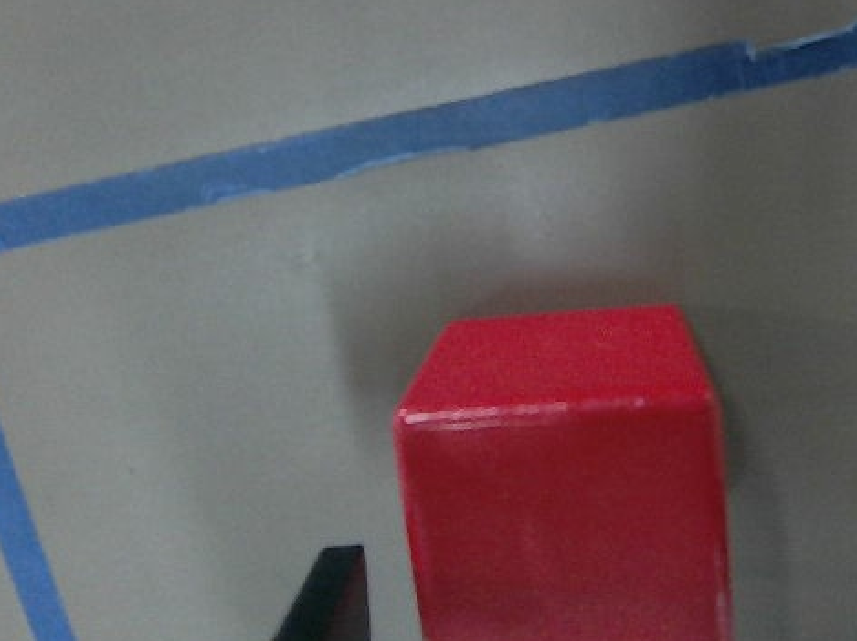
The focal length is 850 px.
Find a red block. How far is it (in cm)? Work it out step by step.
Pixel: (561, 433)
Edges: (406, 506), (722, 489)
Size in pixels = √((722 − 406)² + (506 − 489)²) = 316 px
Physical size ≈ 4.8 cm
Depth = focal length × physical size / size in pixels = 850 × 4.8 / 316 = 12.9 cm
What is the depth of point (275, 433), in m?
0.183
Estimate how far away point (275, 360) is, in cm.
17.9
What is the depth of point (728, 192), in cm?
16.7
